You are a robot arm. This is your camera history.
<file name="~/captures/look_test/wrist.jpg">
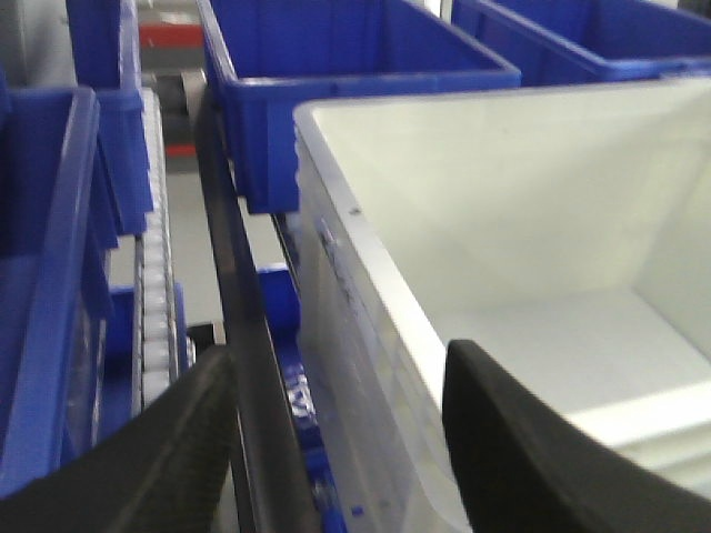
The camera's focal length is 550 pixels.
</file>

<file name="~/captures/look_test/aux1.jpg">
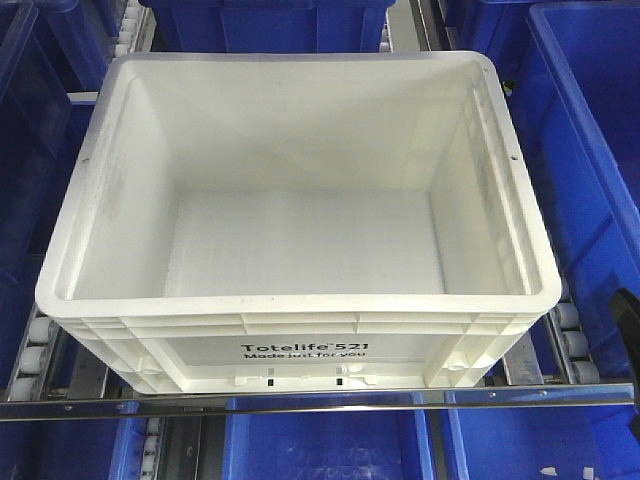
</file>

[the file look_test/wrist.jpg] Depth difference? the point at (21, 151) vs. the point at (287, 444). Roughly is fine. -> 11 cm.
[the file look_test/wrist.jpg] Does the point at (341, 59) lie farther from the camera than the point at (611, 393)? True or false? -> True.
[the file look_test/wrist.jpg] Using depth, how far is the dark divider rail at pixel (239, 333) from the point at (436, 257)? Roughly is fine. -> 19 cm.
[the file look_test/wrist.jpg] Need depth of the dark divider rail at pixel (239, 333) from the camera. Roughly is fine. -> 48 cm.
